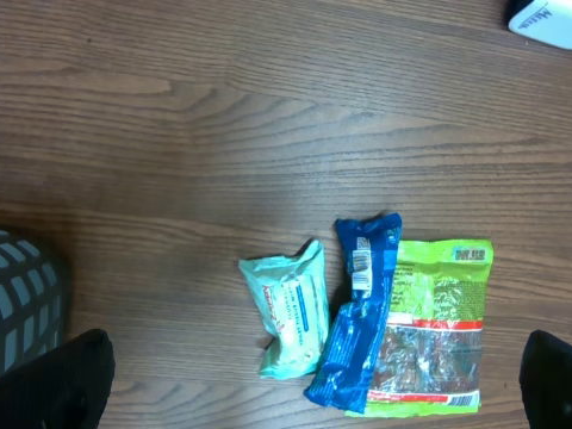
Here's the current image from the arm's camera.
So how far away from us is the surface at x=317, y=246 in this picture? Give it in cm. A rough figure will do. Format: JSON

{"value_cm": 36}

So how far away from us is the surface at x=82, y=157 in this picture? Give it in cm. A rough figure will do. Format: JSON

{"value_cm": 35}

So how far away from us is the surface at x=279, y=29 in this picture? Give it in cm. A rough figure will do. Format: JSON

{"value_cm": 35}

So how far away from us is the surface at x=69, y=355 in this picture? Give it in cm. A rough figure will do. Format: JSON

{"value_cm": 9}

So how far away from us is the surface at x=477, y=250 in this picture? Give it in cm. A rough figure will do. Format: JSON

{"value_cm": 38}

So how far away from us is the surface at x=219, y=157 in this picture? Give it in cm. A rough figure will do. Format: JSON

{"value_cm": 36}

